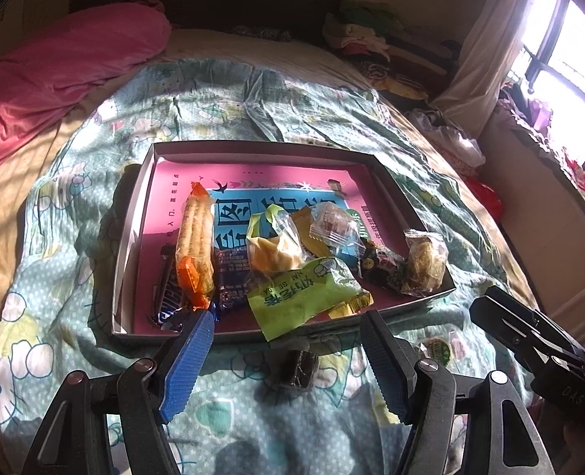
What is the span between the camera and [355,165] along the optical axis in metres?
0.36

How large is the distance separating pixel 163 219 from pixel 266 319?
5.83 inches

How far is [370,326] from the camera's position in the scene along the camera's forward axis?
0.317 ft

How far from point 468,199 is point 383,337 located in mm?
499

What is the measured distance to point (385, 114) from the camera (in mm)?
619

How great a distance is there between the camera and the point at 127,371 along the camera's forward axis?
0.07 m

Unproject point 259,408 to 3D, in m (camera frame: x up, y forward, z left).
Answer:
(-0.122, 0.154, 0.023)

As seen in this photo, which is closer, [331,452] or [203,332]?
[203,332]

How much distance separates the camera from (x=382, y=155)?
0.45 m

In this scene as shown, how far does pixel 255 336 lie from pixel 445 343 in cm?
18.1

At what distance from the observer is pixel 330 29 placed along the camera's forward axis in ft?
4.48

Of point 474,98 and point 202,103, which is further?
point 474,98

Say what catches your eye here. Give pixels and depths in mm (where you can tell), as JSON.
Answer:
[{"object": "green cartoon quilt", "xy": [84, 219], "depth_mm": 209}, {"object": "pink duvet", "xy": [43, 80]}, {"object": "shallow grey box", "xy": [252, 150], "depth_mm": 310}, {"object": "small dark snack", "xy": [298, 369], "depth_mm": 165}, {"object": "green packet", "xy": [303, 296], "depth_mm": 171}, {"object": "orange biscuit pack", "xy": [194, 247], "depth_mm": 160}]

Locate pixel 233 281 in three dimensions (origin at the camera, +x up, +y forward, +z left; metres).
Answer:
(-0.032, 0.186, 0.044)

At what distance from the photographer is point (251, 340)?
6.70 inches

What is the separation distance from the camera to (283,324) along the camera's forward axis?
0.16 meters

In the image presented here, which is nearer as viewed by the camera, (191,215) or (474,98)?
(191,215)

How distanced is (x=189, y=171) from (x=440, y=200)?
1.180 ft
